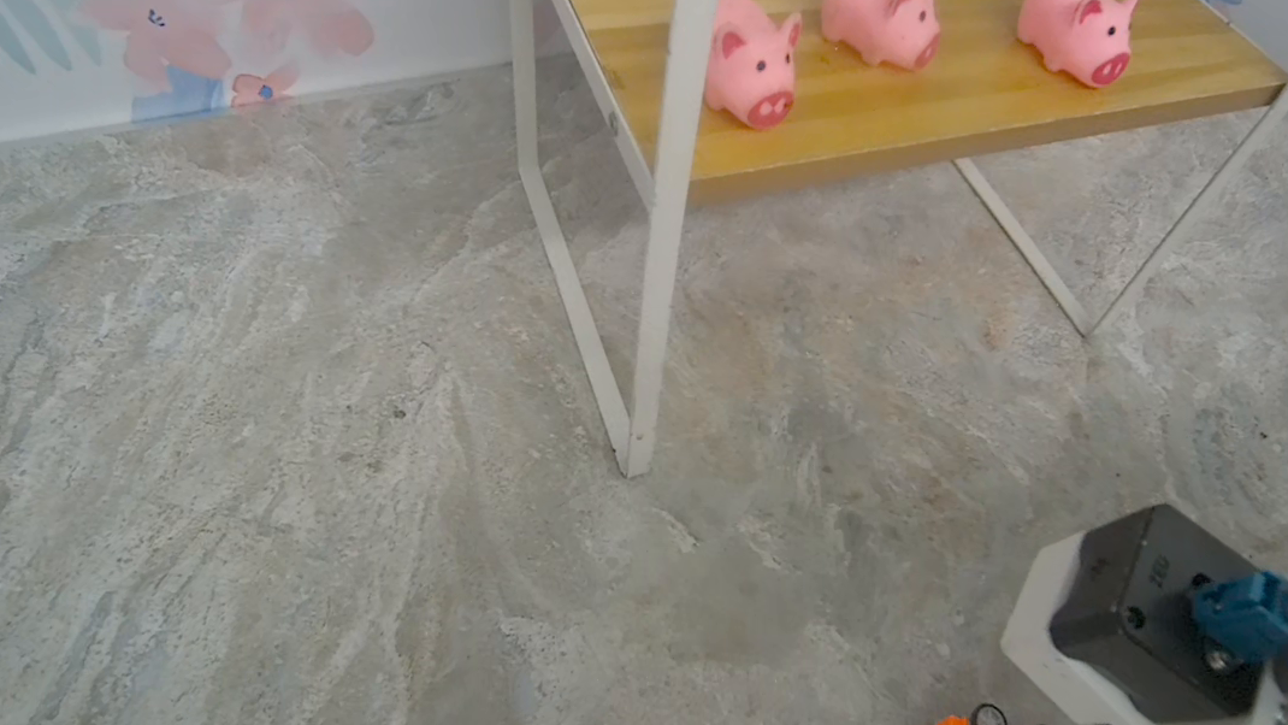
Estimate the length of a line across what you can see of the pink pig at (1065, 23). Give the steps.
Actual span ≈ 4.1 cm
Edge pixels: (1021, 11), (1128, 41)
Apparent span = √((1128 − 1021)² + (41 − 11)²) = 111 px
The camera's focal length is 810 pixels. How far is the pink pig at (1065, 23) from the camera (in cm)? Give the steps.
Distance = focal length × actual span / apparent span = 810 × 4.1 / 111 = 29.9 cm
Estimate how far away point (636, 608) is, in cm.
33.7
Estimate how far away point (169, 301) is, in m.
0.39
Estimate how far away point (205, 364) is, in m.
0.38
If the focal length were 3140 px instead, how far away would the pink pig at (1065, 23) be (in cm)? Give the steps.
Distance = focal length × actual span / apparent span = 3140 × 4.1 / 111 = 116.0 cm
